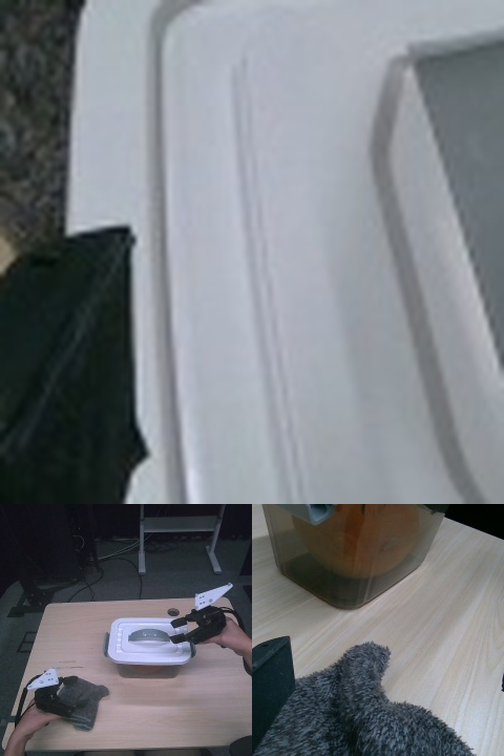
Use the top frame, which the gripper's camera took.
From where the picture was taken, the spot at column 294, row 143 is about 8.7 inches away.
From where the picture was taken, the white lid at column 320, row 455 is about 7.0 inches away.
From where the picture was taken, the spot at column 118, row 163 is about 8.6 inches away.
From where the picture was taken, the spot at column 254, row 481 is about 7.0 inches away.
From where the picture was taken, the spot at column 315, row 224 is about 8.1 inches away.
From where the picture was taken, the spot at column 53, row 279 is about 3.5 inches away.
